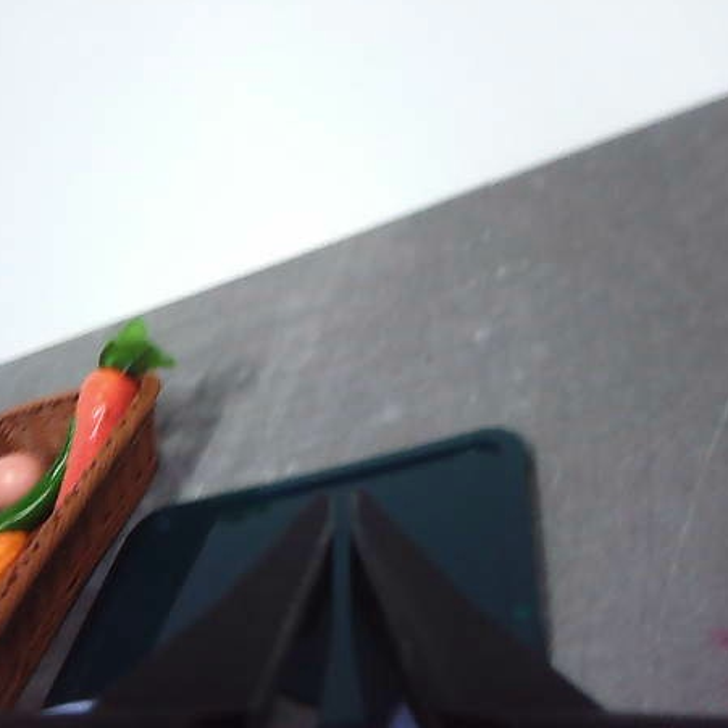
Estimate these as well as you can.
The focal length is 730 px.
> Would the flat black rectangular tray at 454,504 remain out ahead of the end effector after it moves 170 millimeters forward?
Yes.
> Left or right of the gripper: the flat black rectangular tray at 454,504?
Right.
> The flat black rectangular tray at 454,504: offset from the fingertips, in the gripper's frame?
60 millimeters to the right, then 144 millimeters down, then 215 millimeters forward.
